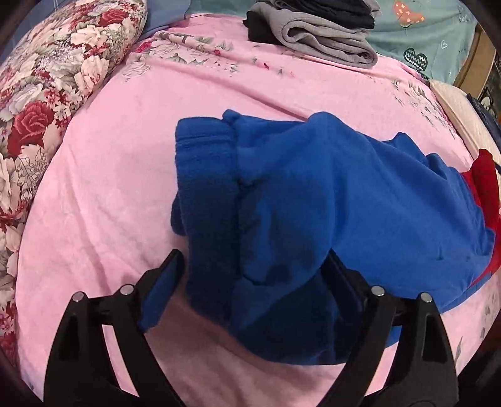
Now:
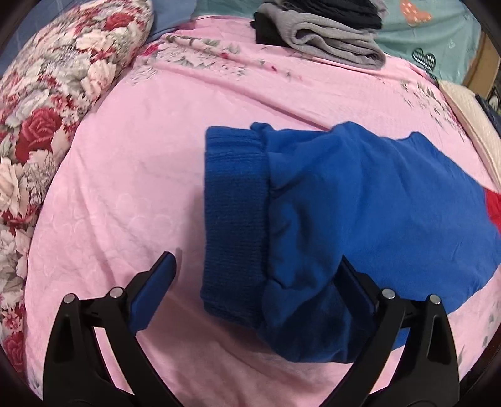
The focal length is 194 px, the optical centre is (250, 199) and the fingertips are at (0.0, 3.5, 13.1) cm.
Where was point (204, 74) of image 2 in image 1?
[196, 70]
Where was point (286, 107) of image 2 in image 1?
[277, 103]
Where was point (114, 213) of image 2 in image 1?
[104, 206]
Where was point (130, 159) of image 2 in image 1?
[121, 153]
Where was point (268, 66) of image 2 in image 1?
[260, 63]
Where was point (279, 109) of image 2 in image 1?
[270, 104]
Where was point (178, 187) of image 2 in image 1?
[168, 179]
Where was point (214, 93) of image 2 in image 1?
[206, 88]
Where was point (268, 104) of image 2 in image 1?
[260, 99]
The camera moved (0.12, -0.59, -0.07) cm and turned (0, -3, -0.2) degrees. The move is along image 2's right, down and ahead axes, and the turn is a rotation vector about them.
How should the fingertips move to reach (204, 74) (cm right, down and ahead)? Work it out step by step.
Same point in image 1: (196, 70)
Lens distortion: too large to triangulate
Depth by eye: about 23.2 cm
Right of the camera: about -6.8 cm
Down from the camera: about -18.3 cm
From the fingertips = (right, down, depth) - fingertips = (-6.8, -18.3, 23.2) - (0.0, 3.5, 13.1) = (-6.8, -21.8, 10.1) cm
Between the fingers? no
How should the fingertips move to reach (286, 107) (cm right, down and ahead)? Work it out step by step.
Same point in image 1: (277, 103)
Lens distortion: small
Corrected for the turn = (277, 103) rotated by (0, 3, 0.2) degrees = (288, 102)
Disparity in y = 102 - 107 = -5 px, too small to triangulate
Depth by eye: about 20.1 cm
Right of the camera: about 4.0 cm
Down from the camera: about -10.5 cm
From the fingertips = (right, down, depth) - fingertips = (4.0, -10.5, 20.1) - (0.0, 3.5, 13.1) = (4.0, -14.0, 7.0) cm
Between the fingers? no
